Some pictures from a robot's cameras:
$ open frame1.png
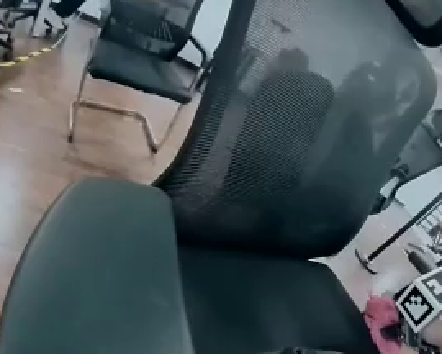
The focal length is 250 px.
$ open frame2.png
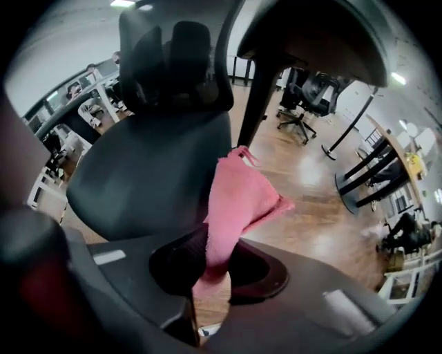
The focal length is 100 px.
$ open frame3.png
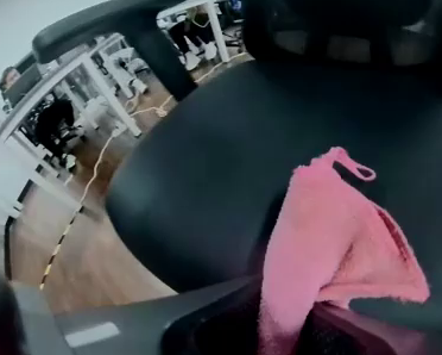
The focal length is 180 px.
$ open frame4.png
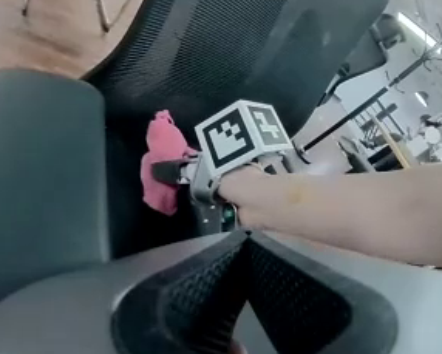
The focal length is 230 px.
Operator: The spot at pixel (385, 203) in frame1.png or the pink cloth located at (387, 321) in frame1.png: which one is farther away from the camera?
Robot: The spot at pixel (385, 203) in frame1.png lies farther out.
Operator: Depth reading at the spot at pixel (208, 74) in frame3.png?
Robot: That's 5.9 ft.
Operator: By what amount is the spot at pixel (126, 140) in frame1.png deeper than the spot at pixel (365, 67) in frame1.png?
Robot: Close to 3.5 ft.
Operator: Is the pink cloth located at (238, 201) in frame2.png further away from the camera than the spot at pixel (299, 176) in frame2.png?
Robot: no
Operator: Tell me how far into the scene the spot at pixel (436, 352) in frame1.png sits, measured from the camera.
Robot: The camera is 0.7 ft from the spot at pixel (436, 352) in frame1.png.
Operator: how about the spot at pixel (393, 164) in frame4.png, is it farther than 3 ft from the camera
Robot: yes
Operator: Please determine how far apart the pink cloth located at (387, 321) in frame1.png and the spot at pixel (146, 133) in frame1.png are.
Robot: approx 5.1 ft
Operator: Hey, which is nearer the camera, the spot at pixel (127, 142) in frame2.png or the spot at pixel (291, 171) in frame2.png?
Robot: The spot at pixel (127, 142) in frame2.png is closest.
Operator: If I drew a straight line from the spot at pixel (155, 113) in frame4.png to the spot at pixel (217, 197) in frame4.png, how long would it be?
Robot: The distance is about 0.6 ft.
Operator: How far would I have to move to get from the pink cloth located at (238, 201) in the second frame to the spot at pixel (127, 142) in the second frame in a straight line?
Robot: It's about 1.1 ft.
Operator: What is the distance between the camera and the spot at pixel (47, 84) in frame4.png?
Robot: 0.4 ft, roughly.
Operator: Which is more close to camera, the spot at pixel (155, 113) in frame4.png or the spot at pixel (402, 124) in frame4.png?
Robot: The spot at pixel (155, 113) in frame4.png, it seems.
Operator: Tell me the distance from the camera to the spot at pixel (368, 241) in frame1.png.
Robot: Somewhere near 6.8 ft.
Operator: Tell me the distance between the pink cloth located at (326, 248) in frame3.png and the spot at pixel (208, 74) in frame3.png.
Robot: Close to 6.7 ft.
